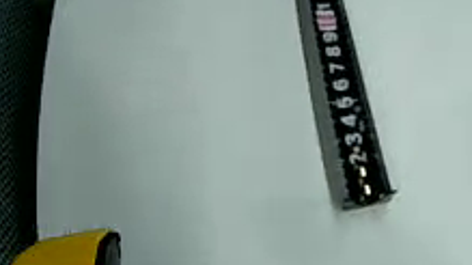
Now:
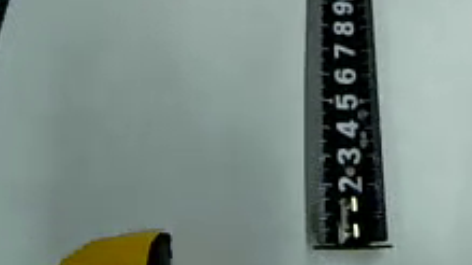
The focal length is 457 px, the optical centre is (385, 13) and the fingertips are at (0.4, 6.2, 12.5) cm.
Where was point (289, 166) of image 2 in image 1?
[310, 160]
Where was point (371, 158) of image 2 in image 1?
[370, 137]
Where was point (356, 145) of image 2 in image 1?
[357, 130]
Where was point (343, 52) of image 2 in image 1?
[336, 68]
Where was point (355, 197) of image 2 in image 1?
[363, 166]
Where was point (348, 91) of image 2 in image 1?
[344, 95]
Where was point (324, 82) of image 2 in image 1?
[327, 92]
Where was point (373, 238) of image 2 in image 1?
[382, 191]
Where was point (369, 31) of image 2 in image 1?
[352, 53]
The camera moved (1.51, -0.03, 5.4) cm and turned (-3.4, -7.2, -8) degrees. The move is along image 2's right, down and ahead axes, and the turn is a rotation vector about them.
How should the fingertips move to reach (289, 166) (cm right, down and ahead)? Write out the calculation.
In image 1: (310, 160)
Lens distortion: large, but it mostly cancels out here
With the camera's turn undone = (310, 160) rotated by (3.4, 7.2, 8) degrees = (351, 121)
Parallax in x = 351 - 289 = 62 px
Pixels from centre = 351 - 385 = -34 px
Depth = (focal length * move right - pixels from centre * move ahead) / parallax = (457 * 1.51 - (-34) * 5.4) / 62 = (690.07 - (-183.6)) / 62 = 873.67 / 62 = 14.1 cm
Right of the camera ≈ -3.1 cm
Down from the camera ≈ 5.0 cm
From the fingertips = (right, down, depth) - fingertips = (-3.1, 5.0, 14.1) - (0.4, 6.2, 12.5) = (-3.5, -1.2, 1.6) cm
If I closed now, would that point be between the fingertips? no
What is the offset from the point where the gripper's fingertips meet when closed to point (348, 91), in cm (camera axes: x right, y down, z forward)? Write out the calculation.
In image 1: (344, 95)
Lens distortion: small
With the camera's turn undone = (344, 95) rotated by (3.4, 7.2, 8) degrees = (392, 65)
Parallax in x = 392 - 348 = 44 px
Pixels from centre = 392 - 385 = 7 px
Depth = (focal length * move right - pixels from centre * move ahead) / parallax = (457 * 1.51 - 7 * 5.4) / 44 = (690.07 - 37.8) / 44 = 652.27 / 44 = 14.8 cm
Right of the camera = (x - centre x) * depth / focal length = (348 - 385) * 14.8 / 457 = -1.2 cm
Down from the camera = (y - centre y) * depth / focal length = (91 - 13) * 14.8 / 457 = 2.5 cm
From the fingertips = (right, down, depth) - fingertips = (-1.2, 2.5, 14.8) - (0.4, 6.2, 12.5) = (-1.6, -3.7, 2.3) cm
If I closed now, would that point be between the fingertips? no
